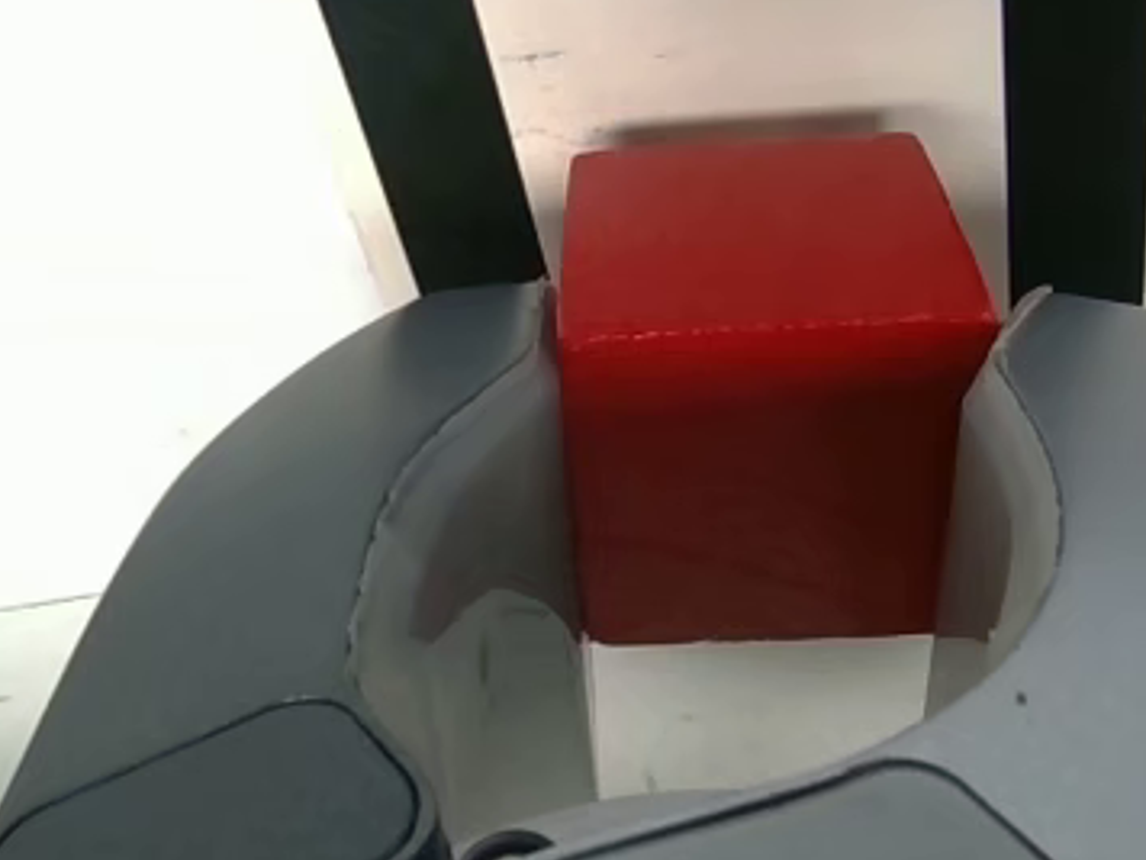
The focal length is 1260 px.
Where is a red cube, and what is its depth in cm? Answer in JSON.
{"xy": [764, 391], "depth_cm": 11.2}
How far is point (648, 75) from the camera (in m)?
0.155
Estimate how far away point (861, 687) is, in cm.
22.2
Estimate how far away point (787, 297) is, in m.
0.113
